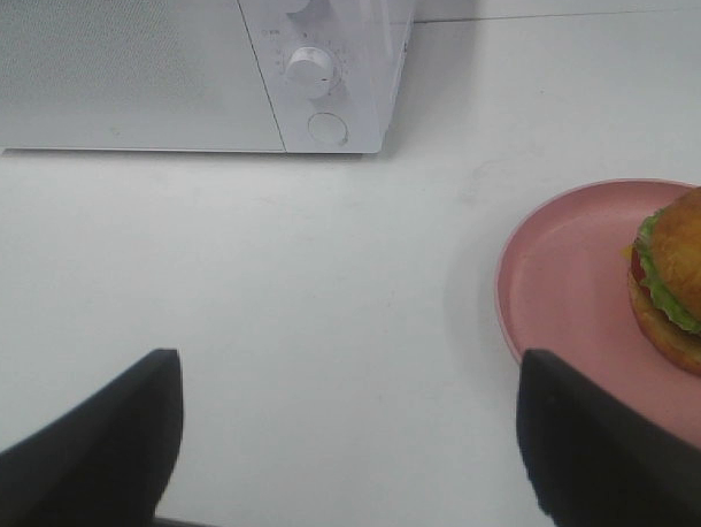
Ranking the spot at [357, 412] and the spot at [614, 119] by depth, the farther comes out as the spot at [614, 119].
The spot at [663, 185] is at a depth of forty-three centimetres.
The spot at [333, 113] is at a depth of forty-nine centimetres.
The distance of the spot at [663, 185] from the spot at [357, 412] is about twenty-eight centimetres.
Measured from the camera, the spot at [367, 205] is fifty-one centimetres away.
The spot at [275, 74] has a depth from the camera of forty-seven centimetres.
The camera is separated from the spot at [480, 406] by thirty-eight centimetres.
